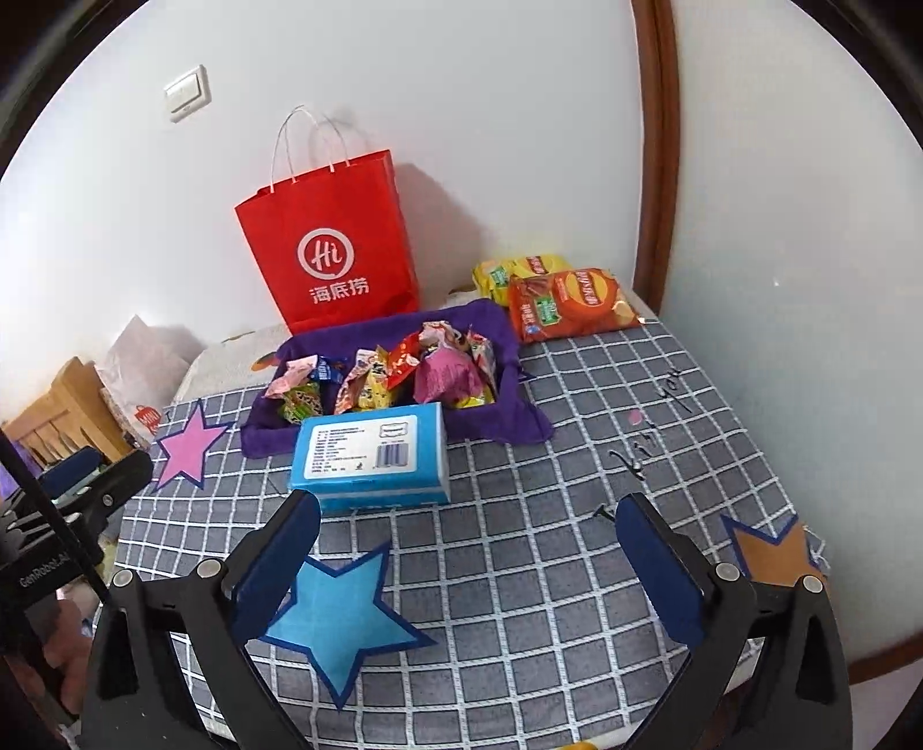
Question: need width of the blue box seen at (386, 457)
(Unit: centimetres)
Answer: The blue box seen at (386, 457): about 9.7 centimetres.

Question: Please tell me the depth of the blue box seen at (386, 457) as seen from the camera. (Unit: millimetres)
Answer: Roughly 315 millimetres from the viewpoint.

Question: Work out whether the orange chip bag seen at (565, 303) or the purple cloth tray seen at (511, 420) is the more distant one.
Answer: The more distant is the orange chip bag.

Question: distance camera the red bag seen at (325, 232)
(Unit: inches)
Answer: It's about 16.8 inches away.

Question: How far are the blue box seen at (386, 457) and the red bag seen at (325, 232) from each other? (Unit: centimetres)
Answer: The distance is about 32.4 centimetres.

